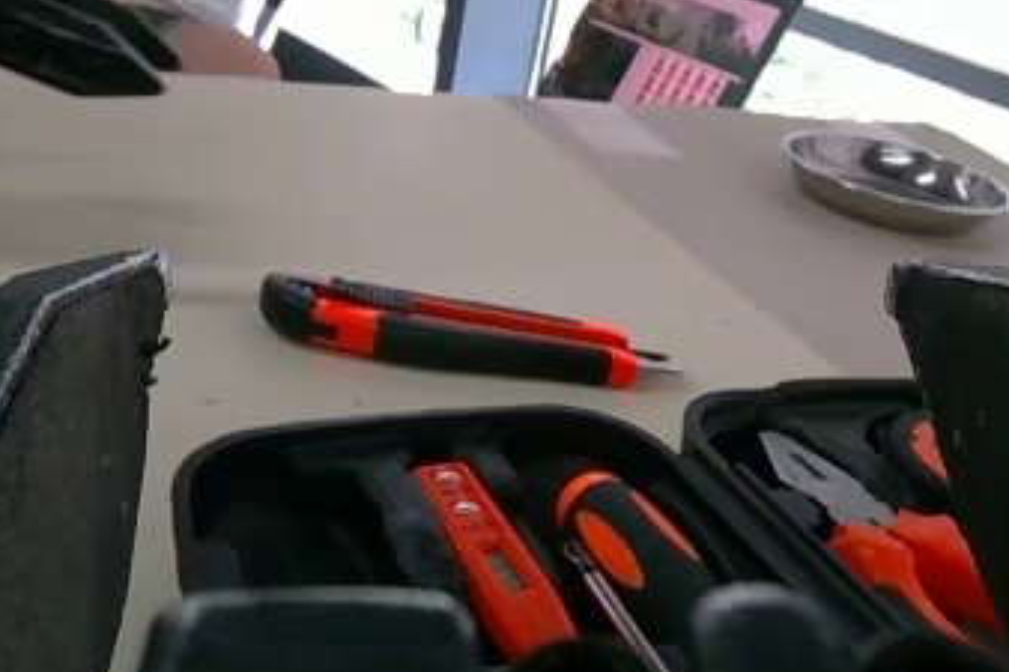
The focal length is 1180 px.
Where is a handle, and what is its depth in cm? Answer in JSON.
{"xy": [652, 562], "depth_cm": 28.8}
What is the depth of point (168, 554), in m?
0.304
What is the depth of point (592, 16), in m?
1.283
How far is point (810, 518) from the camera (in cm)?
32.4
